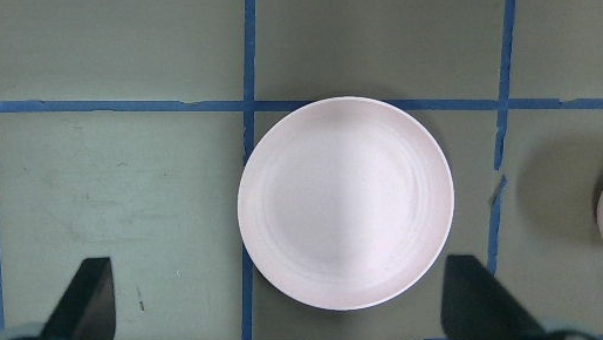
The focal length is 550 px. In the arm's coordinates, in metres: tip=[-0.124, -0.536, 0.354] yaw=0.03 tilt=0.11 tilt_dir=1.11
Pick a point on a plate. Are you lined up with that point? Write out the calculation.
Plate: pixel (347, 191)
Where the gripper would land: (238, 138)
Gap right in the picture ≈ 0.102 m
Gap up in the picture ≈ -0.052 m
Picture right, in the arm's axes = (cos(yaw), sin(yaw)) = (cos(0.03), sin(0.03)) = (1.000, 0.030)
Picture up, in the arm's axes = (-sin(yaw), cos(yaw)) = (-0.030, 1.000)
Move = gap right · picture right + gap up · picture up = 0.102 · (1.000, 0.030) + (-0.052) · (-0.030, 1.000) = (0.104, -0.049) m
Goal = tip + move = (-0.124, -0.536) + (0.104, -0.049) = (-0.020, -0.585) m
Distance to move = √(0.104² + (-0.049)²) = 0.115 m
Lined up (within 0.02 m)? 0.115 ≥ 0.02, so no
